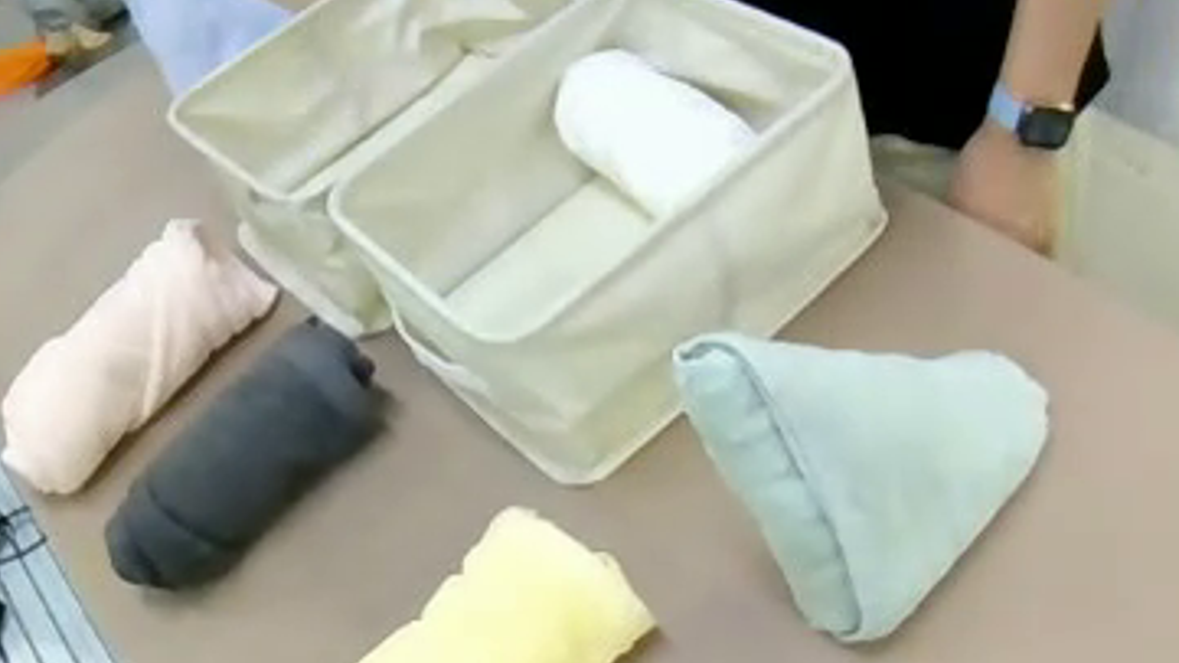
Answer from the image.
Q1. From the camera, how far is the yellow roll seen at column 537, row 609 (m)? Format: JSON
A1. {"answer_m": 0.59}

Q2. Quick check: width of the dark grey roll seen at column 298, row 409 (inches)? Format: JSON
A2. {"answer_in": 3}

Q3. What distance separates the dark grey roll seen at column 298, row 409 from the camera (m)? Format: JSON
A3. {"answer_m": 0.75}

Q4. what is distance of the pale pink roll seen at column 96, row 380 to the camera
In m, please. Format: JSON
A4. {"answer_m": 0.84}

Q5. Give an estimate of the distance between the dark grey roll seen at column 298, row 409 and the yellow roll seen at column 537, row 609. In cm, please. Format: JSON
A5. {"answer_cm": 23}

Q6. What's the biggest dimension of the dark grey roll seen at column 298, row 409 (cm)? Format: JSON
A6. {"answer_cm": 21}

